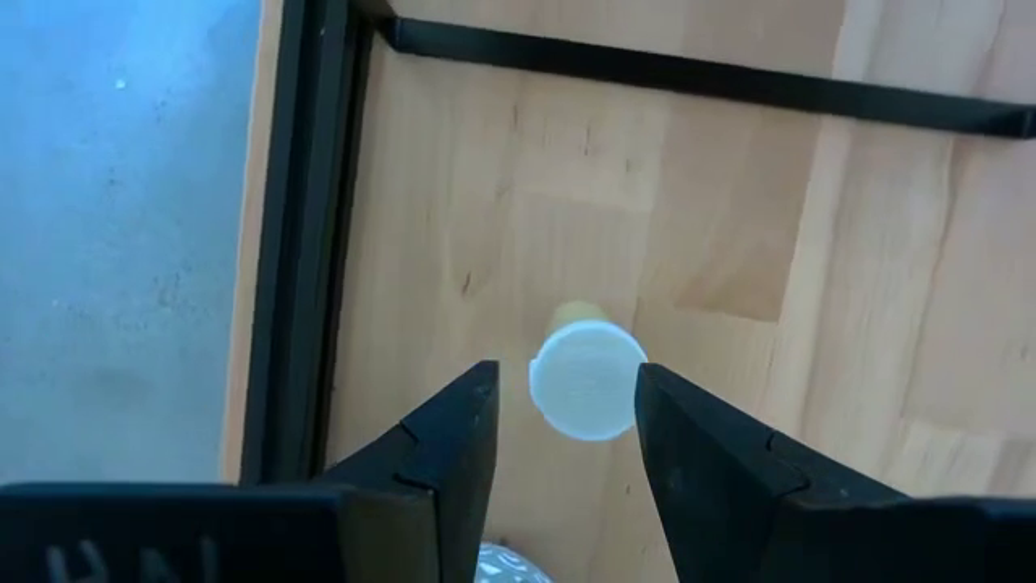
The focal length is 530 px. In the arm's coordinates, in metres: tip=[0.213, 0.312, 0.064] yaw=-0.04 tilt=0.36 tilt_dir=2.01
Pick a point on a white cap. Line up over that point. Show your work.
White cap: at (583, 381)
Where the gripper would land: (576, 377)
Offset right in the image ≈ 0.002 m
Offset up in the image ≈ -0.001 m
Image right, in the arm's axes = (cos(yaw), sin(yaw)) = (cos(-0.04), sin(-0.04)) = (0.999, -0.040)
Image up, in the arm's axes = (-sin(yaw), cos(yaw)) = (0.040, 0.999)
Move = offset right * image right + offset up * image up = 0.002 * (0.999, -0.040) + (-0.001) * (0.040, 0.999) = (0.002, -0.001) m
Target = tip + move = (0.213, 0.312) + (0.002, -0.001) = (0.215, 0.311) m
Distance to move = sqrt(0.002^2 + (-0.001)^2) = 0.002 m
Lined up before the move (within 0.02 m)? 0.002 < 0.02, so yes
